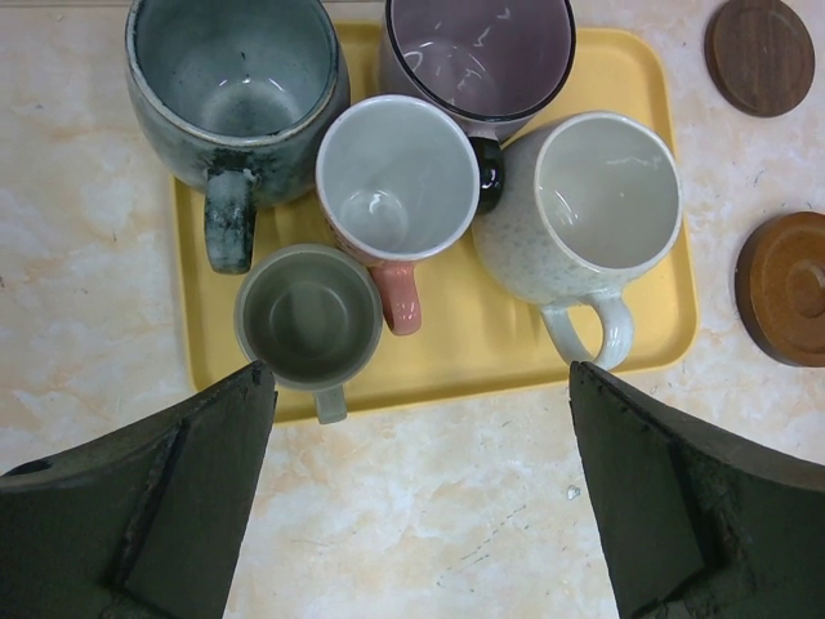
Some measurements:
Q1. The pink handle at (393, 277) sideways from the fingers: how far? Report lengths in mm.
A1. 13 mm to the left

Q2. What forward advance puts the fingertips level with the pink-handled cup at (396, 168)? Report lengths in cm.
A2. ~14.1 cm

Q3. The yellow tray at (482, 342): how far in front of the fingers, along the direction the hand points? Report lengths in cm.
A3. ~9.8 cm

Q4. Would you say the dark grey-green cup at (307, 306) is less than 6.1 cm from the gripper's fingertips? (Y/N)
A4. N

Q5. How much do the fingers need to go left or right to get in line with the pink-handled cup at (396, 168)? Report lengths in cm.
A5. 1.4 cm to the left

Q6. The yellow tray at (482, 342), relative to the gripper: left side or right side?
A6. Right

